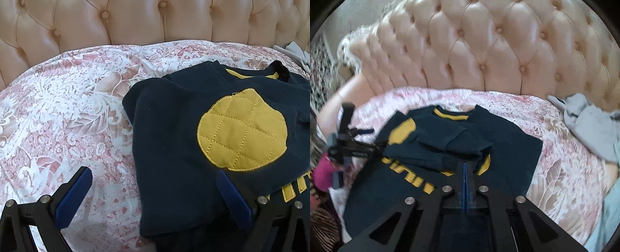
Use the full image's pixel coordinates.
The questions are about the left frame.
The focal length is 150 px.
**Question:** How much distance separates the camera from the spot at pixel 232,109, in mm?
**Answer:** 145 mm

**Question:** How much distance separates the camera from the spot at pixel 127,201, in mm?
**Answer:** 114 mm

**Question:** How much distance separates the camera from the spot at pixel 214,127, in mm?
**Answer:** 140 mm

**Question:** How much distance separates the camera from the spot at pixel 158,86, in mm?
**Answer:** 168 mm

